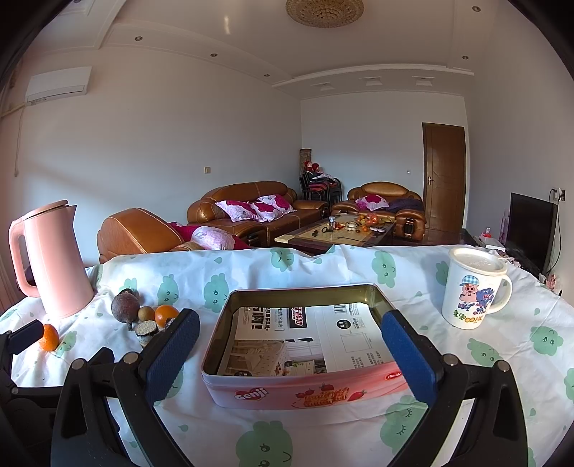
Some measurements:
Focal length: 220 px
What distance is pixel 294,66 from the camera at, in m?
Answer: 2.783 m
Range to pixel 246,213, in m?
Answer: 2.482 m
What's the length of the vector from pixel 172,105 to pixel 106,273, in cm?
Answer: 271.9 cm
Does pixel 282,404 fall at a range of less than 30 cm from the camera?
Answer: yes
